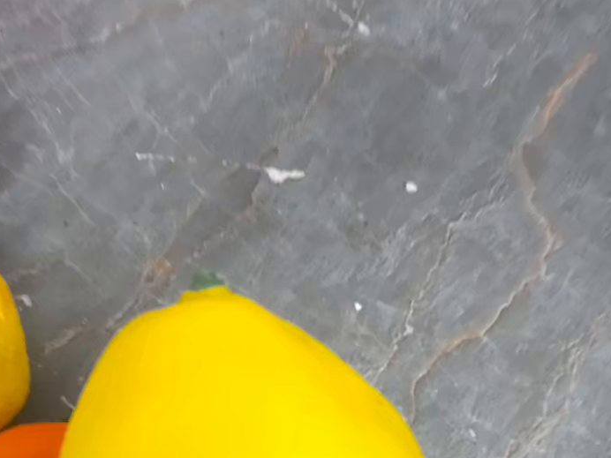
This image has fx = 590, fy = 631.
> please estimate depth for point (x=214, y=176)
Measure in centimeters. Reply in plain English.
The distance between the lens and point (x=214, y=176) is 23.8 cm.
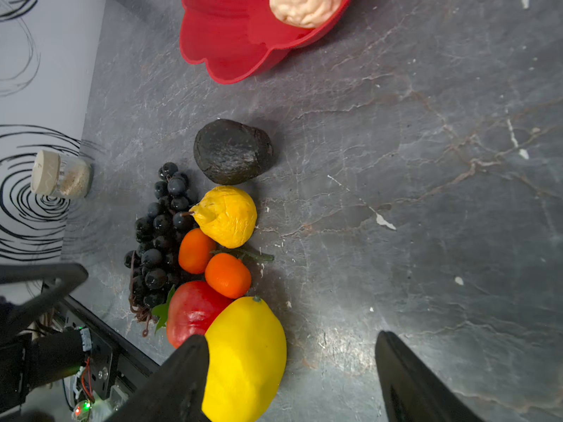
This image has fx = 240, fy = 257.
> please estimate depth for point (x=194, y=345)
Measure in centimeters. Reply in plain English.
The distance between the lens and point (x=194, y=345) is 8.6 cm.
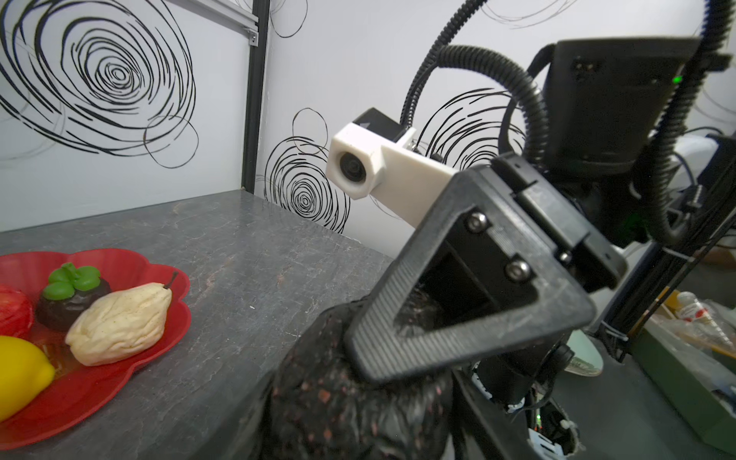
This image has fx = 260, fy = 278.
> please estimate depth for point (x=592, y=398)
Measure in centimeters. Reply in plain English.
The distance between the lens and point (x=592, y=398) is 41.0 cm.
